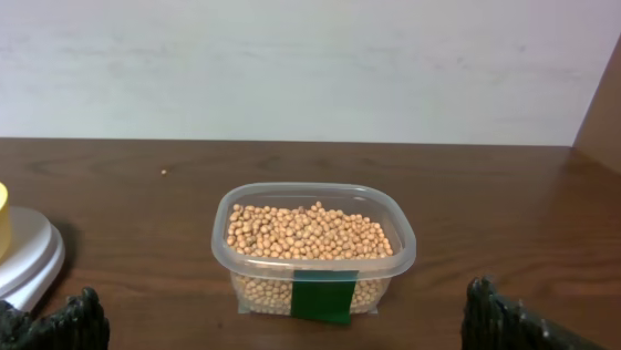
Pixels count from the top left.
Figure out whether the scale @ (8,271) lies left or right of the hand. left
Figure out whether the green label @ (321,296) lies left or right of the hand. right
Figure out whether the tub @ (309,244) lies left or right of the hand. right
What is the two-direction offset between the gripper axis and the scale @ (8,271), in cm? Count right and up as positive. -21.2, -9.8
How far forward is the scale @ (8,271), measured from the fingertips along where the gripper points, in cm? 15.6
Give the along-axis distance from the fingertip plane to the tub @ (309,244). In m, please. 0.175
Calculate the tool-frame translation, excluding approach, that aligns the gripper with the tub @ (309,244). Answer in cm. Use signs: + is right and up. 2.5, -8.3
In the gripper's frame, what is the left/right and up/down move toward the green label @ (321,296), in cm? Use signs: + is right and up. 3.3, -10.9
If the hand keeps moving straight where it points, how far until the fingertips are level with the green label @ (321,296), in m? 0.144
